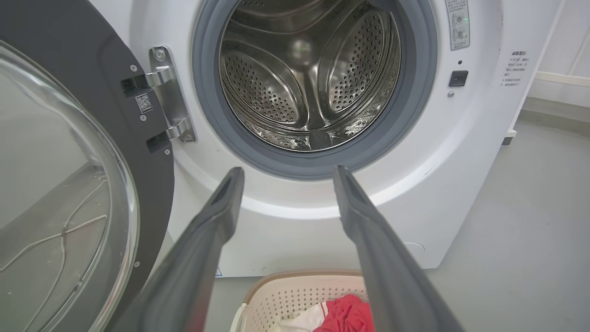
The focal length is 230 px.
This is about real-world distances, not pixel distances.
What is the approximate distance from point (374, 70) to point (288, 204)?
0.51 meters

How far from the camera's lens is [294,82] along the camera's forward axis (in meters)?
0.70

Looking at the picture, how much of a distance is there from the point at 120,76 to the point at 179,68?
8.5 cm

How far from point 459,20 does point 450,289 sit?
0.57 m

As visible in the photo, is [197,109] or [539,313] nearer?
[197,109]

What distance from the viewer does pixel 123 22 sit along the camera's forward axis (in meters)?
0.27

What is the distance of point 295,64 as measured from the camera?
2.202 ft

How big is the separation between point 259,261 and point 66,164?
414 mm

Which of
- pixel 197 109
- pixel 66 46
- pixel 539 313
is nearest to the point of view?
pixel 66 46

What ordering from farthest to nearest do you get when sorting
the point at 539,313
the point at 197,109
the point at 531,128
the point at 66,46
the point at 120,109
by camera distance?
the point at 531,128, the point at 539,313, the point at 197,109, the point at 120,109, the point at 66,46

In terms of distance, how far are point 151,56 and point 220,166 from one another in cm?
19.3

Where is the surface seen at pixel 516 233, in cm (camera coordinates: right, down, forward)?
(65.7, 21.6, 63.9)

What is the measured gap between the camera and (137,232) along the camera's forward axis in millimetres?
205

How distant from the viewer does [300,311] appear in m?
0.47

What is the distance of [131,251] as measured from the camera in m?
0.20

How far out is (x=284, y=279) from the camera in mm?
439

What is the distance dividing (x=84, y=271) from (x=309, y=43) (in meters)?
0.67

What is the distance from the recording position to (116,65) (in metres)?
0.24

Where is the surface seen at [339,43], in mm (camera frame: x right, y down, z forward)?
(134, -335, 646)

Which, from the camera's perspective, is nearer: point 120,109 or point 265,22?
point 120,109

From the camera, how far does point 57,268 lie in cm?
22.0

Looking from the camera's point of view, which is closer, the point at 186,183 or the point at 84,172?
the point at 84,172

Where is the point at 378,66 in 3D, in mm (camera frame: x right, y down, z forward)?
(259, -286, 689)
